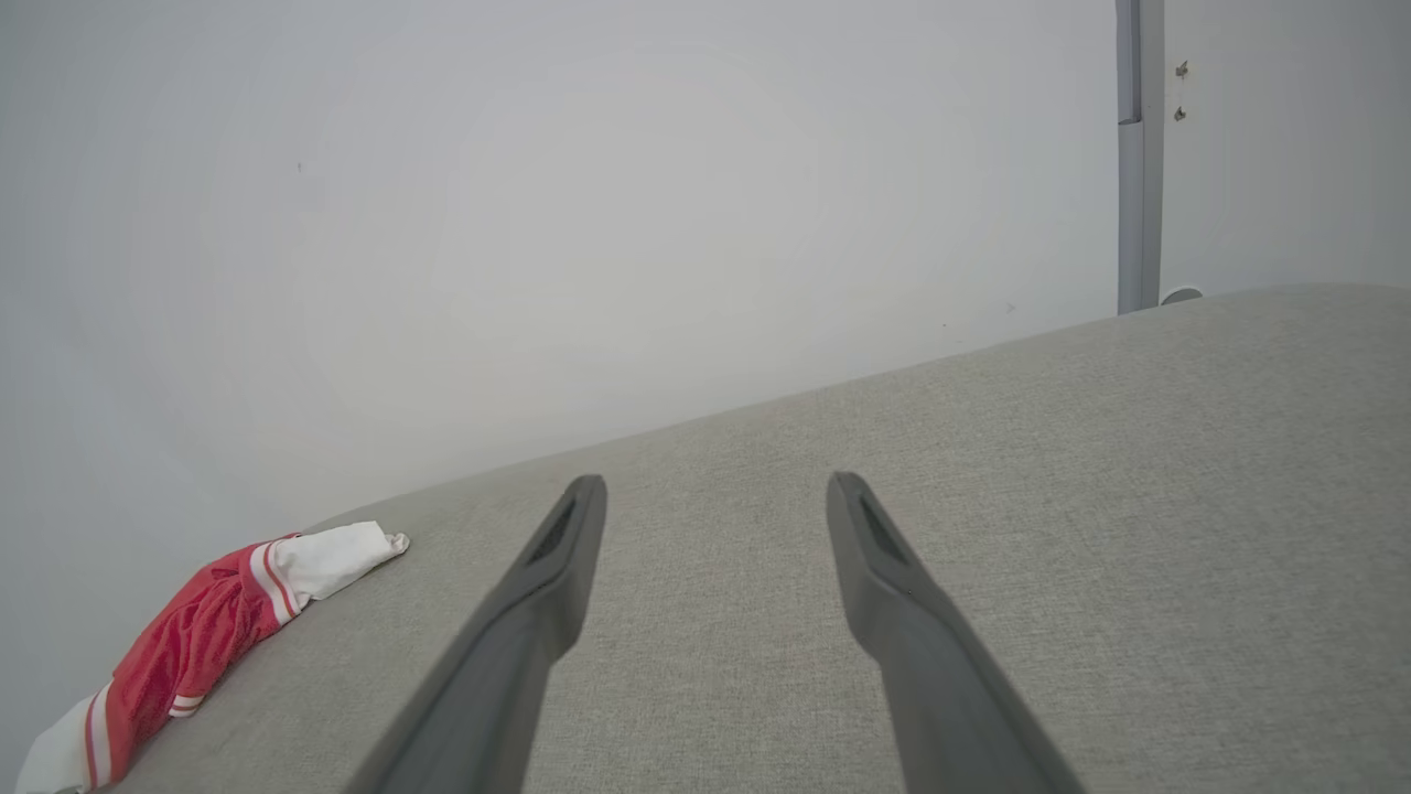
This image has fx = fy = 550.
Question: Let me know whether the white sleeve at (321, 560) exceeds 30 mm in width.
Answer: yep

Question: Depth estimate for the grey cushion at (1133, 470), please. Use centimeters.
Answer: 26.9

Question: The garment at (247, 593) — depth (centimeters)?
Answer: 42.7

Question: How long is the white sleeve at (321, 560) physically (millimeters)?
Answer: 84

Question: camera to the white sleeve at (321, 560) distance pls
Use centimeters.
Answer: 44.2

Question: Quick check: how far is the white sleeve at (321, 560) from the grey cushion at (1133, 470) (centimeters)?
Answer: 56.3

